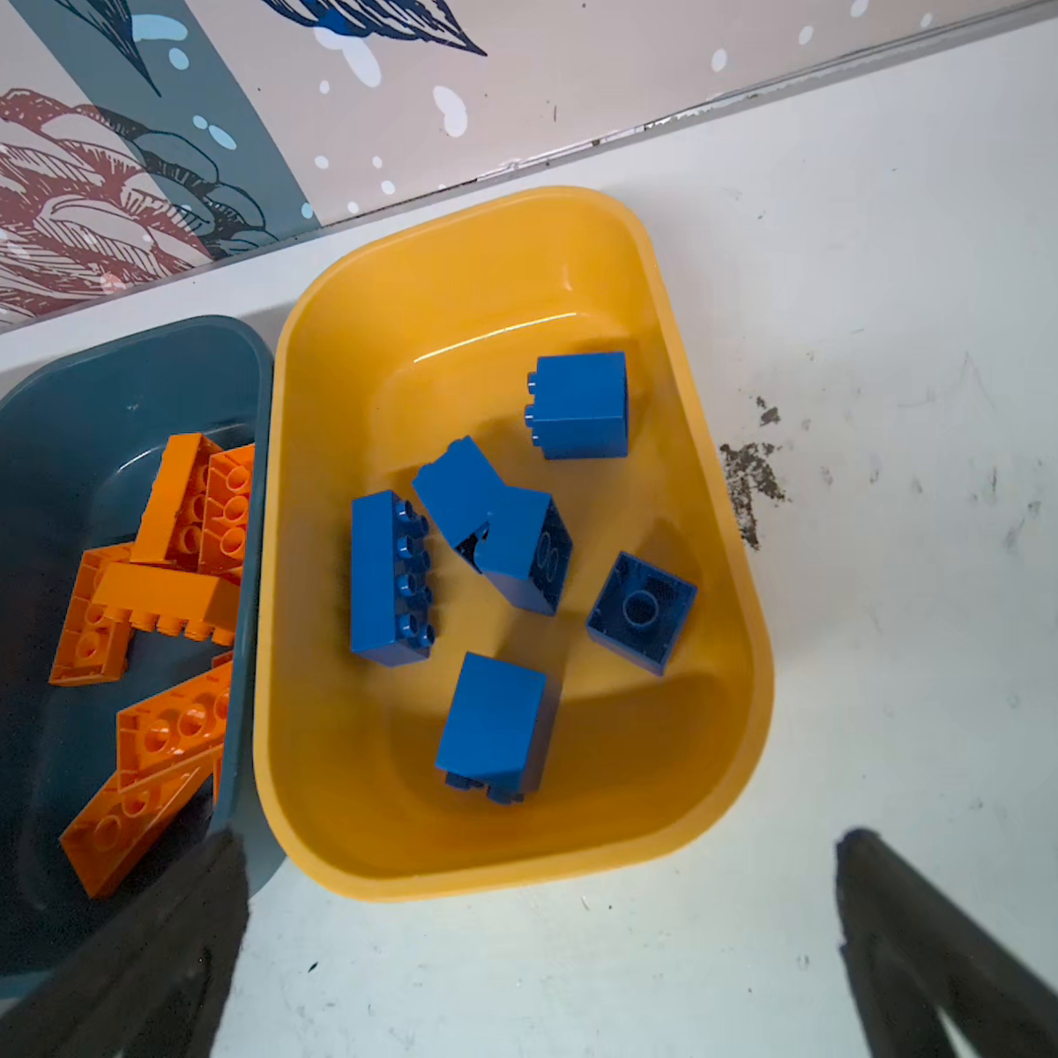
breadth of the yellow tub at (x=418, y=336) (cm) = 16.3
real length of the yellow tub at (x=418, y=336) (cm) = 24.7
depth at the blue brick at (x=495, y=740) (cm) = 20.5
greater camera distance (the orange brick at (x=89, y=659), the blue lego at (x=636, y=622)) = orange brick
